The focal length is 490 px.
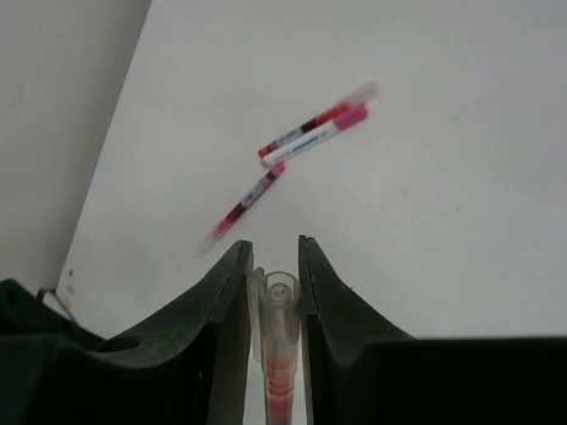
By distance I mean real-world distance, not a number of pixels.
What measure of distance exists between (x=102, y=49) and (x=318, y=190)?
0.505 metres

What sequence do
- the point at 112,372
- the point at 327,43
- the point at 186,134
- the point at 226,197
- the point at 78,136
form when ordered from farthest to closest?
the point at 78,136 → the point at 186,134 → the point at 226,197 → the point at 327,43 → the point at 112,372

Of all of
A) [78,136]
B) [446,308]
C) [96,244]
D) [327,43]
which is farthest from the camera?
[78,136]

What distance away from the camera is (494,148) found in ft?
1.083

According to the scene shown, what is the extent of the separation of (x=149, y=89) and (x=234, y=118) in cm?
20.3

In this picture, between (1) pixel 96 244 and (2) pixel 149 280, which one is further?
(1) pixel 96 244

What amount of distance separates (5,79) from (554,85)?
2.241 feet

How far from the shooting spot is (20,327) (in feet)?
0.824

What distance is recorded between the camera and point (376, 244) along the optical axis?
384 mm

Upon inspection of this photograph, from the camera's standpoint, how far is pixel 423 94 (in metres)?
0.375

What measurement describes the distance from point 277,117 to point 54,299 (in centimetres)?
49.0

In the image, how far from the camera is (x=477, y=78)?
1.134 ft

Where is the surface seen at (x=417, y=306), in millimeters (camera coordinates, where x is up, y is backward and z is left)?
(-67, -353, -97)

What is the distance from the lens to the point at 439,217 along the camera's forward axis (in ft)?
1.150

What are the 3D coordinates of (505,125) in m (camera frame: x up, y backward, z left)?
(0.060, -0.327, -0.153)

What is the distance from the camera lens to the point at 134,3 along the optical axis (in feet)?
2.504

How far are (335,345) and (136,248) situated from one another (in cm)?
58.6

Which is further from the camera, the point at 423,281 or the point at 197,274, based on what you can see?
the point at 197,274

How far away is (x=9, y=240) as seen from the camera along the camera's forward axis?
29.25 inches

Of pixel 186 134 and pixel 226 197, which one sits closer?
pixel 226 197

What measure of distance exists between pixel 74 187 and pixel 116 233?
7.02 inches

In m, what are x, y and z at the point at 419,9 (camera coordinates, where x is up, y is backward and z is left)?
(0.167, -0.388, -0.112)

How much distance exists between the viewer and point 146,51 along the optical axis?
2.284 ft
